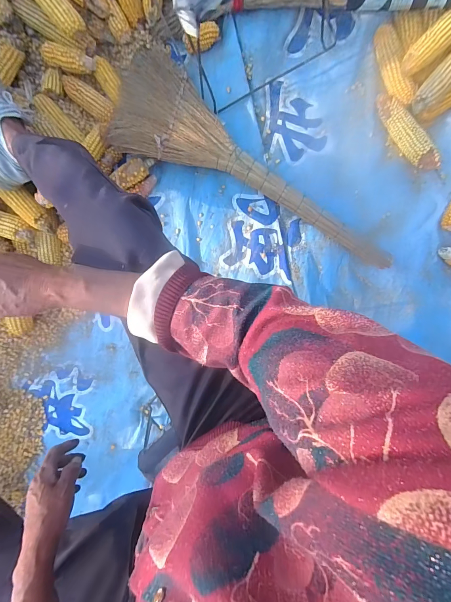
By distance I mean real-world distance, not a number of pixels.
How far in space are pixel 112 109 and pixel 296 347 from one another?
2.153 ft

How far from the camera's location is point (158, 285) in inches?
11.47

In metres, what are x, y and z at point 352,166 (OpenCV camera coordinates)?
(0.273, -0.288, 0.670)

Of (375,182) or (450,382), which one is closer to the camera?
(450,382)

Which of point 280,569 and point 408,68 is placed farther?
point 408,68

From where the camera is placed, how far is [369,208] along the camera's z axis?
0.680 metres

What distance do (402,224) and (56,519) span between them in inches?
30.82

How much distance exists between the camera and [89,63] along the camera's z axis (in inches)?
24.63

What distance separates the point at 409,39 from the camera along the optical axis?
0.612 m

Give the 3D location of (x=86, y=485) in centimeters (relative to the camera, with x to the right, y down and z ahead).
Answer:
(-33.0, 43.7, 73.9)

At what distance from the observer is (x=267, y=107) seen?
0.664 meters

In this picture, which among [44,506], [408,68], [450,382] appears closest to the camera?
[450,382]

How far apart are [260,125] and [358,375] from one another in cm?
63.3

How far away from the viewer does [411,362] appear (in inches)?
7.71

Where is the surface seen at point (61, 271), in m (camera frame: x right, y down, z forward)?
(-0.161, -0.029, 0.306)

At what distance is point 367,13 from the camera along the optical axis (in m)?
0.623

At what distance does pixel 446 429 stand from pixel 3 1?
0.927 metres

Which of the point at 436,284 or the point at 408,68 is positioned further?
the point at 436,284

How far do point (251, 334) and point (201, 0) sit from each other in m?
0.481

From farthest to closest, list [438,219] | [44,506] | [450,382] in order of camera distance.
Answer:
1. [438,219]
2. [44,506]
3. [450,382]

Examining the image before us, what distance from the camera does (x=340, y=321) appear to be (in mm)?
242

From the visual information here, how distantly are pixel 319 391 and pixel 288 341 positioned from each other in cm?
5.2

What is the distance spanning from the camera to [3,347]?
72.1 centimetres
